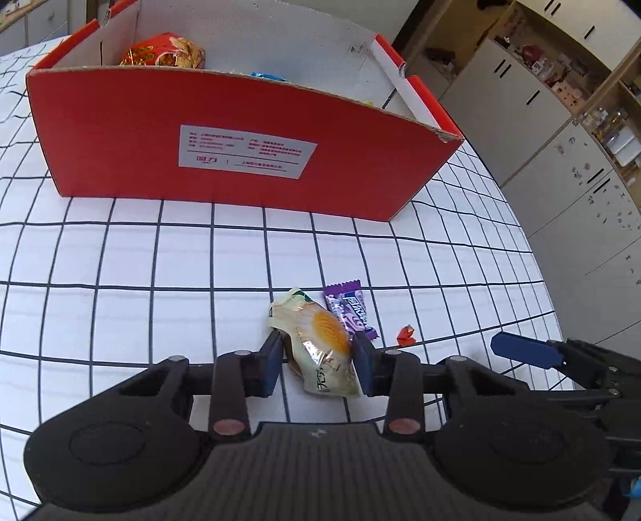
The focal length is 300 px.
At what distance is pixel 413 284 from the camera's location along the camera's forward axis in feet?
0.806

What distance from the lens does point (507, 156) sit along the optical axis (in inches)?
67.03

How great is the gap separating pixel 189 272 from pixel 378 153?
14.4 centimetres

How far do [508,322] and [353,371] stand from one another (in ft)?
0.755

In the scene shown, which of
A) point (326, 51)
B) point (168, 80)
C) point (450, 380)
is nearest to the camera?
point (450, 380)

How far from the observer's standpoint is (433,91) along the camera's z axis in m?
2.244

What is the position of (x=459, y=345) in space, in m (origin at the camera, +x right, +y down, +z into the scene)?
(0.124, 0.068, 0.234)

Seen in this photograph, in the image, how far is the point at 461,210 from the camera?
1.098ft

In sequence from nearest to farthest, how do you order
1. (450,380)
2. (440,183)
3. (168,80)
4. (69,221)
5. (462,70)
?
1. (450,380)
2. (168,80)
3. (69,221)
4. (440,183)
5. (462,70)

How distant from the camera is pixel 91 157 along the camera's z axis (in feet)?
0.460

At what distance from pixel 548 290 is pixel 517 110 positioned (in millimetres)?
1247

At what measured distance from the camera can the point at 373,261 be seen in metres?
0.240

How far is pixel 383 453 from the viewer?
0.051m

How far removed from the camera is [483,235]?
33.1cm

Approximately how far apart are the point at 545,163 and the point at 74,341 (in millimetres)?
2186

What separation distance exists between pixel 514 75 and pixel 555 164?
2.426 feet

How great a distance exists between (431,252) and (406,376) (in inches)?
8.29

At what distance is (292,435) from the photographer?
57mm

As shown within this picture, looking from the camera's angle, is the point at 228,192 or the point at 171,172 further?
the point at 228,192

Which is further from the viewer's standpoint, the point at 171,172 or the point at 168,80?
the point at 171,172

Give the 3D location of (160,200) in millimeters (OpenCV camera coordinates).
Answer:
(-115, -49, 194)

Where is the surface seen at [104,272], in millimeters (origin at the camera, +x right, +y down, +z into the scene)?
(-135, 4, 156)
